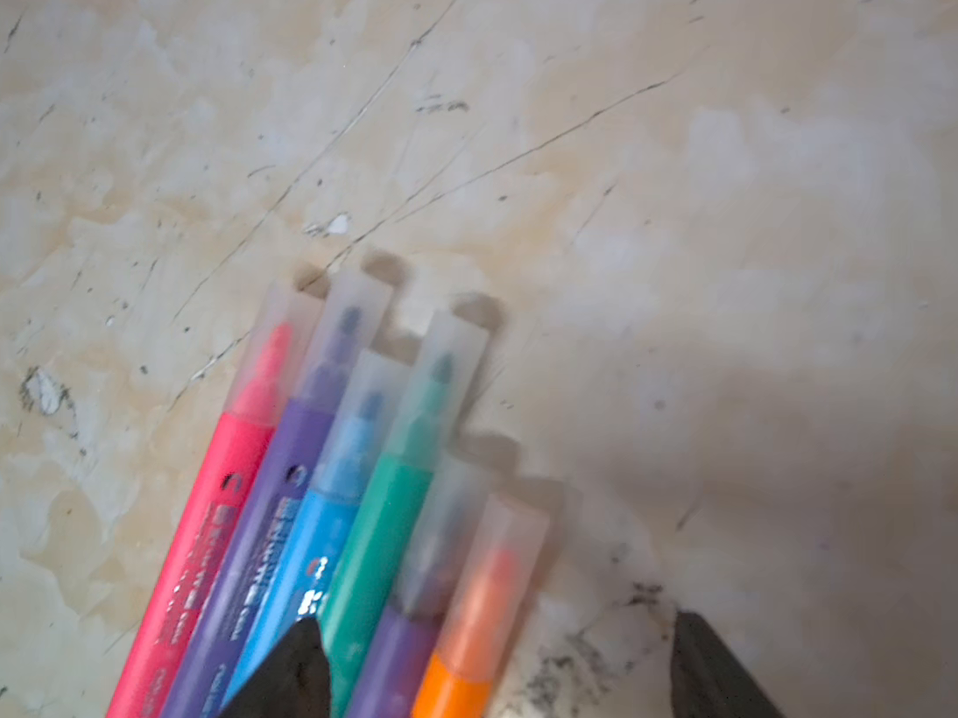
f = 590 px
Q1. Do you know how wide the pen cap near (507,542) is?
A1. 0.6 inches

Q2. What is the distance between the pen cap near (507,542) and the purple felt marker near (355,305), measured point to point?
A: 2.8 inches B: 6.0 inches
A2. A

